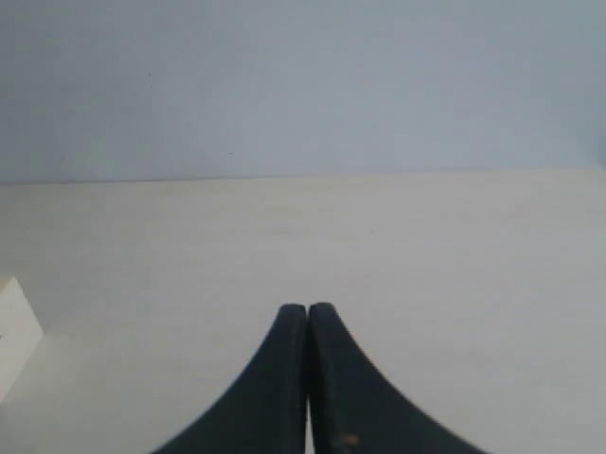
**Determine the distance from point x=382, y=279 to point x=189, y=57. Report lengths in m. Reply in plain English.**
Best guess: 0.361 meters.

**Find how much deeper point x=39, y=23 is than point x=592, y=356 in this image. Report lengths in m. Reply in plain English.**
Looks like 0.166 meters.

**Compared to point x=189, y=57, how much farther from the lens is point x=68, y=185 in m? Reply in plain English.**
0.108 meters behind.

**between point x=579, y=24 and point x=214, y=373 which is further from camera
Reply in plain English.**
Point x=579, y=24, I'd say.

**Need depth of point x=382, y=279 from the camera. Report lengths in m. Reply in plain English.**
Somewhere near 0.499 meters.

